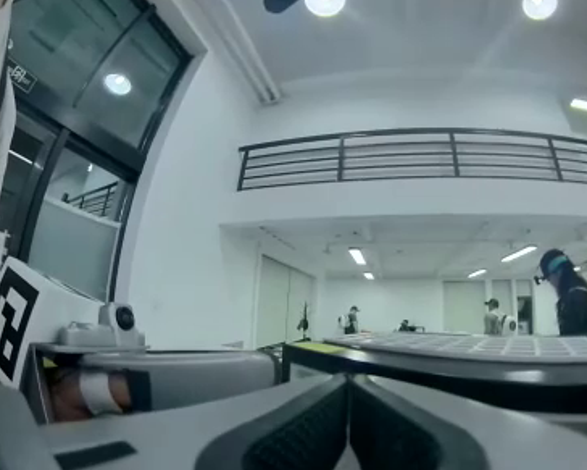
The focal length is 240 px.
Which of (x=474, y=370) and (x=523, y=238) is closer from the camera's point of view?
(x=474, y=370)

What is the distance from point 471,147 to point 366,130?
1.547m

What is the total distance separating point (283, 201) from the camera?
3.274 metres

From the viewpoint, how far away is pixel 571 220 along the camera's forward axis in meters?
1.839

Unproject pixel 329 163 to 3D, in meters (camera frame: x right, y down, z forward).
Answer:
(0.491, -1.016, 3.387)

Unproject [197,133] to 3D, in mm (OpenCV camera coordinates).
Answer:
(-1313, -1348, 3190)

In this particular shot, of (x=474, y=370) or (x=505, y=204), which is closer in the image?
(x=474, y=370)

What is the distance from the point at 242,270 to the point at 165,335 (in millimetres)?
1761

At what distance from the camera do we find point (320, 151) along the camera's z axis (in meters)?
3.503

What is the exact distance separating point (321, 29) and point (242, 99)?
5.633 ft

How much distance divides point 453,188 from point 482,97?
2.038 meters

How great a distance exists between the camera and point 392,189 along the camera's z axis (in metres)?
2.743

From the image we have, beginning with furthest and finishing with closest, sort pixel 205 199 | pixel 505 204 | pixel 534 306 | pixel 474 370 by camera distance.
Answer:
pixel 534 306
pixel 205 199
pixel 505 204
pixel 474 370

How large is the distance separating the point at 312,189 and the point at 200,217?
1.518 m

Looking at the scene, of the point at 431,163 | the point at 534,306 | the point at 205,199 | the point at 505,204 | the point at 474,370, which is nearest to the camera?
the point at 474,370

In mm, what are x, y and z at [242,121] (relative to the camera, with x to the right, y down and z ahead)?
(-919, -1927, 4108)

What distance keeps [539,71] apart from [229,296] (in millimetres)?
6456

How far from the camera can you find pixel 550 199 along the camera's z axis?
1924 millimetres

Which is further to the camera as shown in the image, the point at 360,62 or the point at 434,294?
the point at 434,294

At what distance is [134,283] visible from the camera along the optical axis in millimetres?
2332

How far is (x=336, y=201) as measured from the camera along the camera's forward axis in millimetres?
2977

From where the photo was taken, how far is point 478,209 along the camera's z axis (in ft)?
7.458

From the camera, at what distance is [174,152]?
287.6 centimetres
